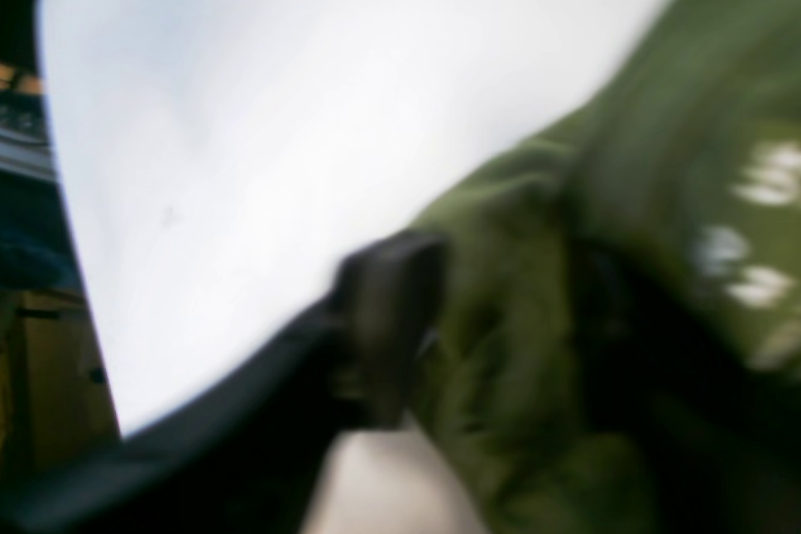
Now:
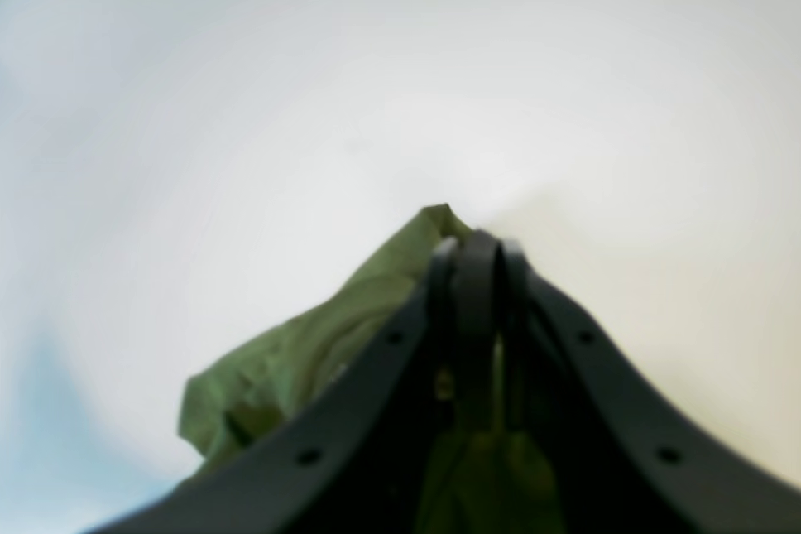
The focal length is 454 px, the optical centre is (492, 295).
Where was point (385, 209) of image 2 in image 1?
out of view
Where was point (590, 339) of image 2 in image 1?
on the gripper
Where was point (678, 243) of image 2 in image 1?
out of view
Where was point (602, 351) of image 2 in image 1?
on the gripper
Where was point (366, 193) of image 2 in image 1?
out of view
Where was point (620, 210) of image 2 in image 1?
out of view
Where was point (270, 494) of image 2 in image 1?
on the gripper
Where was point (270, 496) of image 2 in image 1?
on the gripper
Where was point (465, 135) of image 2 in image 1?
out of view
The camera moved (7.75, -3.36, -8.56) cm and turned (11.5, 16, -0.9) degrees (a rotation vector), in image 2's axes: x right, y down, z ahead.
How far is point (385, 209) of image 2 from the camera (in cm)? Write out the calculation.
Same point in image 1: out of view, so can't triangulate
Depth ≈ 24.8 cm
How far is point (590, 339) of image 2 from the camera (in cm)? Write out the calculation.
Same point in image 1: it moves with the camera, so can't triangulate
Depth ≈ 8.4 cm
